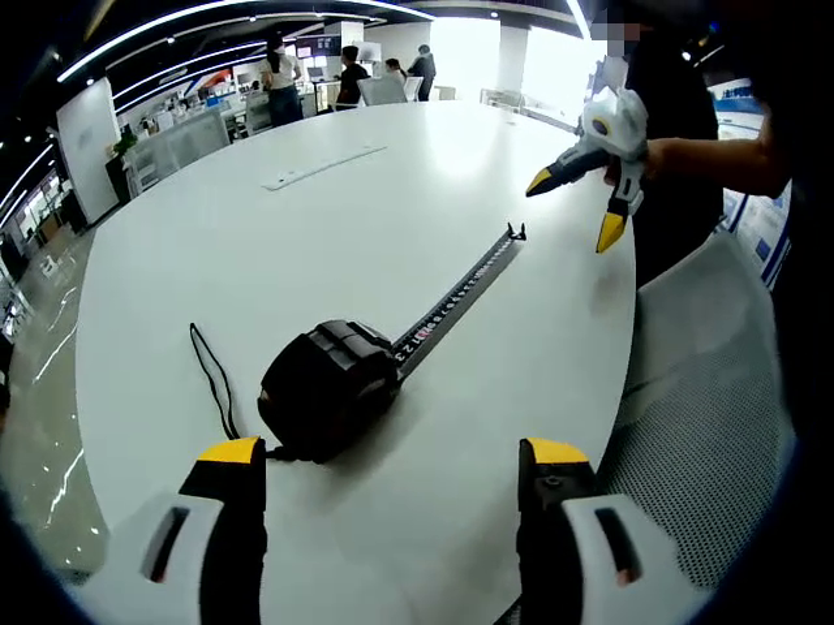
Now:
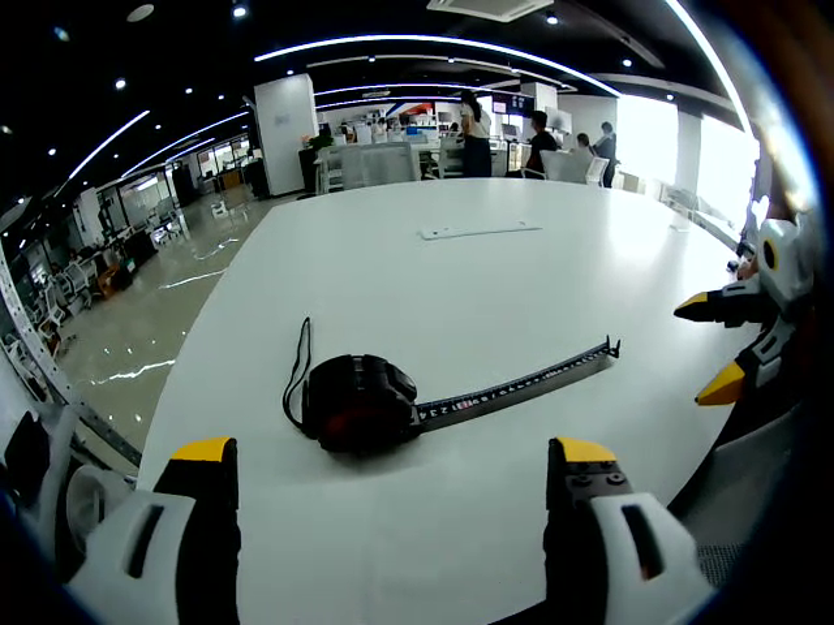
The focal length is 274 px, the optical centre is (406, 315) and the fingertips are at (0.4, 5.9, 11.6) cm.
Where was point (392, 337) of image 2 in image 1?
[302, 303]
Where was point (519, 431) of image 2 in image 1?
[482, 343]
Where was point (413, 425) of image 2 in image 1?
[399, 379]
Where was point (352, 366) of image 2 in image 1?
[317, 346]
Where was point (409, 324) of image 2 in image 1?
[306, 281]
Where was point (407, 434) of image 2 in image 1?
[394, 393]
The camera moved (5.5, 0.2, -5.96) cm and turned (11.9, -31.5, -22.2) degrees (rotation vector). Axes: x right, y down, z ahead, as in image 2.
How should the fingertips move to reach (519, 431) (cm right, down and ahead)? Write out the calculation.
Same point in image 1: (482, 343)
Lens distortion: too large to triangulate
Depth by eye ≈ 21.4 cm
Right of the camera ≈ 10.0 cm
Down from the camera ≈ 10.4 cm
Offset = (right, down, depth) − fingertips = (10.0, 10.4, 21.4) − (0.4, 5.9, 11.6) = (9.6, 4.5, 9.8) cm
Between the fingers? no
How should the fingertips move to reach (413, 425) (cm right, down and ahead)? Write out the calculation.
Same point in image 1: (399, 379)
Lens distortion: small
Corrected for the turn = (399, 379) rotated by (-11.9, 31.5, 22.2) degrees = (522, 480)
Disparity in x = 522 − 413 = 109 px
Pixels from centre = 522 − 406 = 116 px
Depth = (focal length × move right − pixels from centre × move ahead) ÷ disparity = (274 × 5.5 − 116 × (-5.96)) ÷ 109 = (1507 − (-691.36)) ÷ 109 = 2198.36 ÷ 109 = 20.2 cm
Right of the camera ≈ 0.5 cm
Down from the camera ≈ 8.6 cm
Offset = (right, down, depth) − fingertips = (0.5, 8.6, 20.2) − (0.4, 5.9, 11.6) = (0.1, 2.7, 8.6) cm
Between the fingers? no
